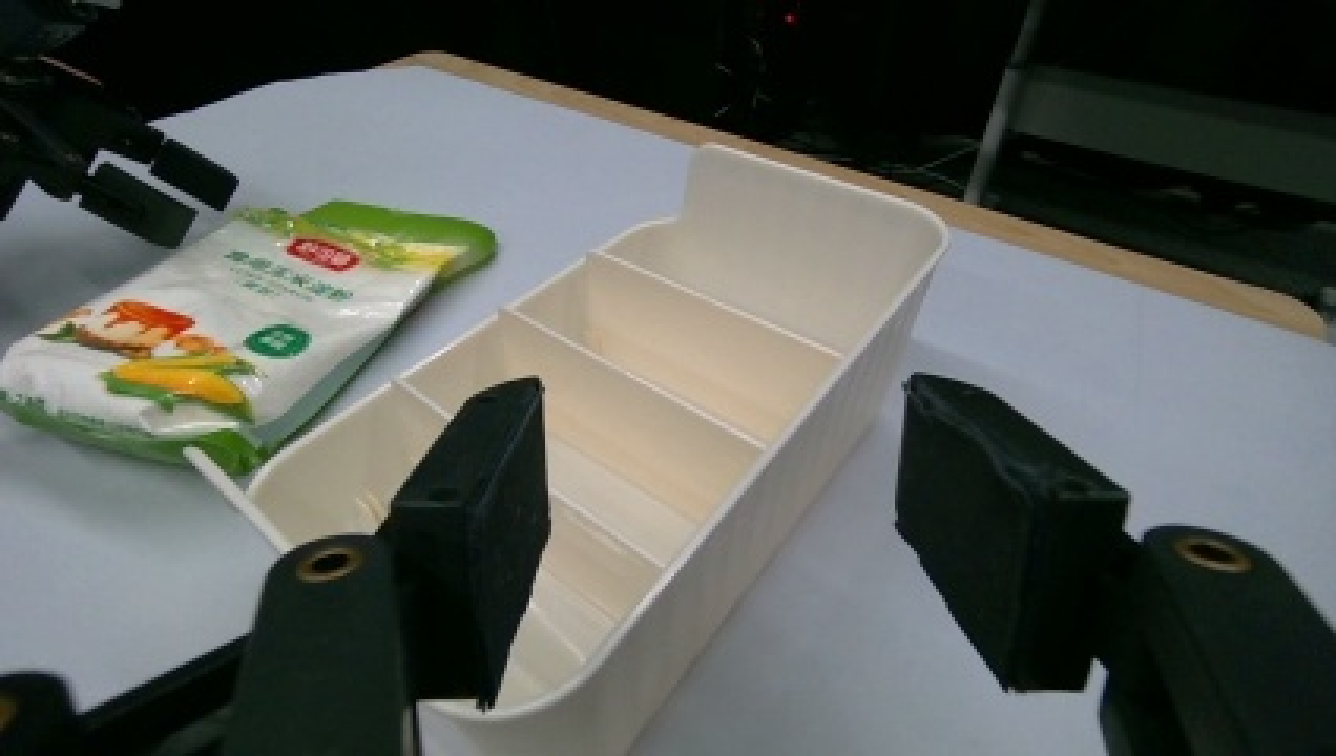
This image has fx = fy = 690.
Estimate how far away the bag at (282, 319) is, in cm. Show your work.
Physical size ~ 21.1 cm
Opposite edges: (75, 440), (459, 217)
Size in pixels = sqrt((459 - 75)**2 + (440 - 217)**2) = 444 px
Depth = focal length * physical size / size in pixels = 690 * 21.1 / 444 = 32.8 cm
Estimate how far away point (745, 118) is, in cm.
200.6
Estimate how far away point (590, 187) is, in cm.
46.8
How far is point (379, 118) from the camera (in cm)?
54.8
